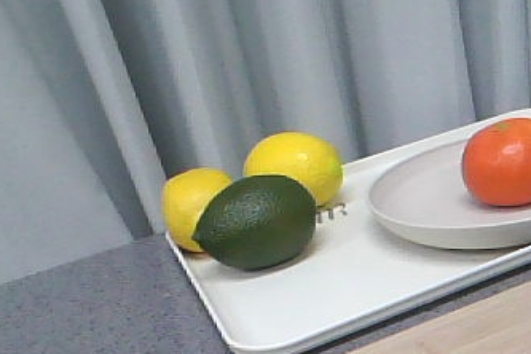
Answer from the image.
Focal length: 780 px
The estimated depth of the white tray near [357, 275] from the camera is 53.3 cm.
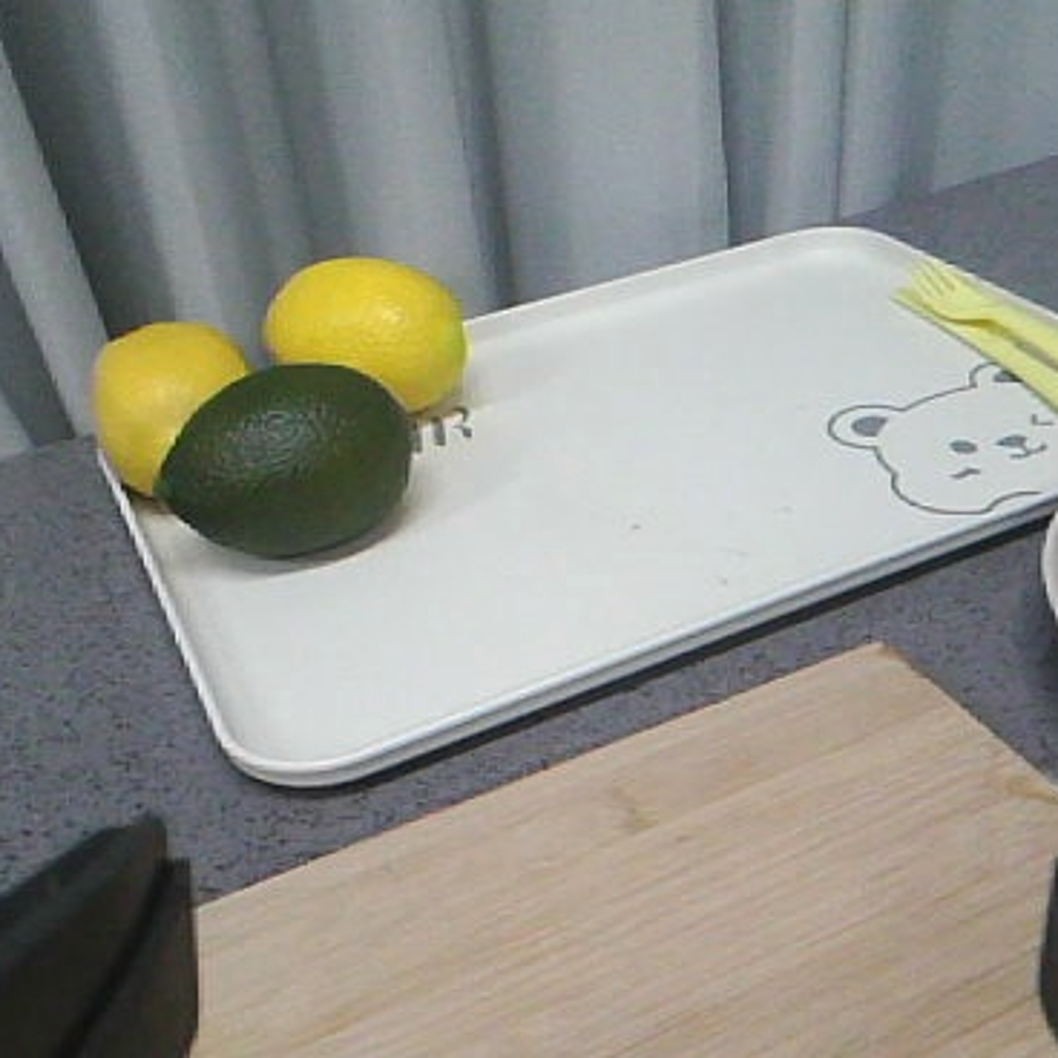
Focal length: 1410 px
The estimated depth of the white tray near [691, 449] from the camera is 55.4 cm.
